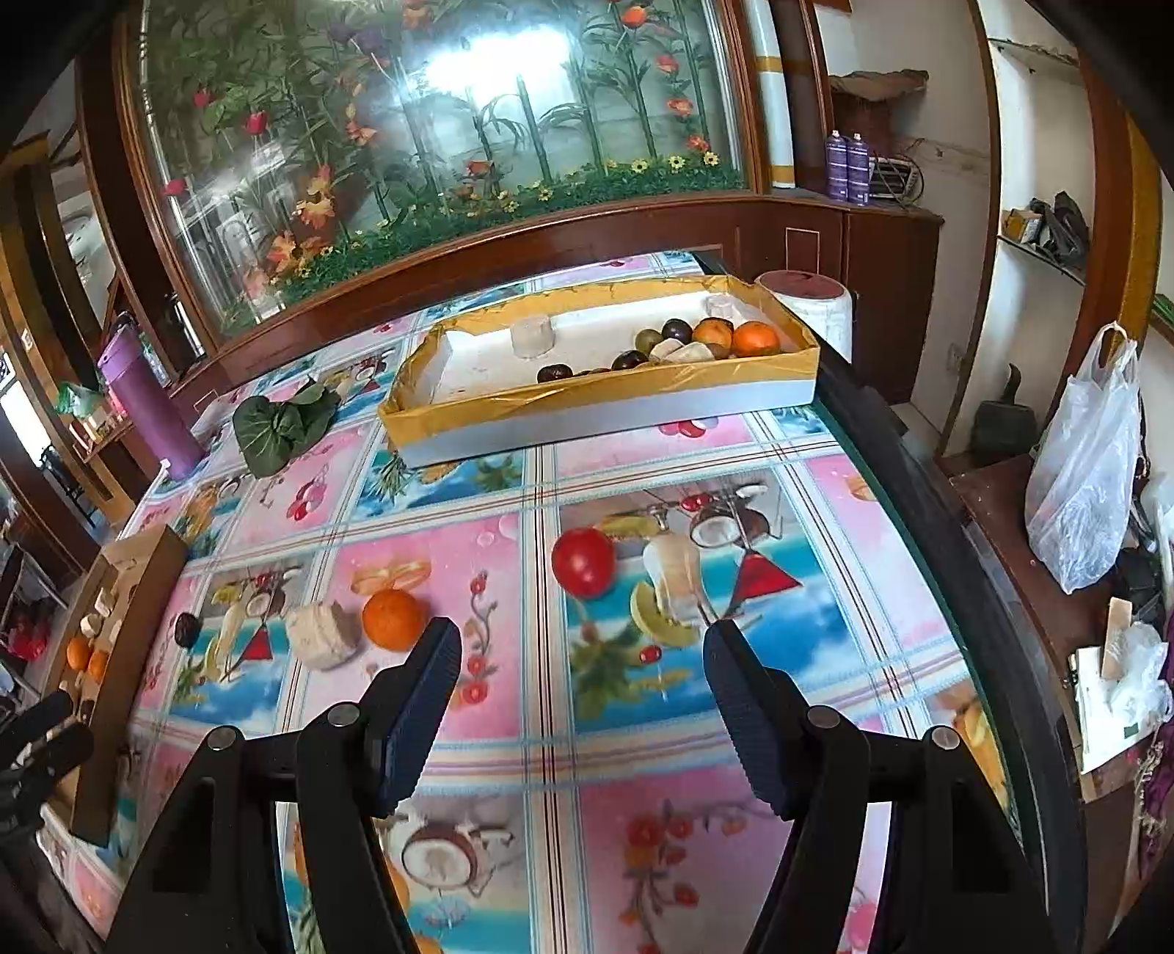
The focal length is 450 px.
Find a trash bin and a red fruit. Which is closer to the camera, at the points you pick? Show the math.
Trash bin: pixel (815, 301), depth ≈ 87.0 cm
Red fruit: pixel (582, 561), depth ≈ 19.7 cm
Compare the depths: 19.7 < 87.0
Closer to the camera: red fruit
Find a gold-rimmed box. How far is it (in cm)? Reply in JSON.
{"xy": [587, 400], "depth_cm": 26.4}
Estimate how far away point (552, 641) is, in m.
0.20
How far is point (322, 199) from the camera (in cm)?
89.7
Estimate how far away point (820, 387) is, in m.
0.27
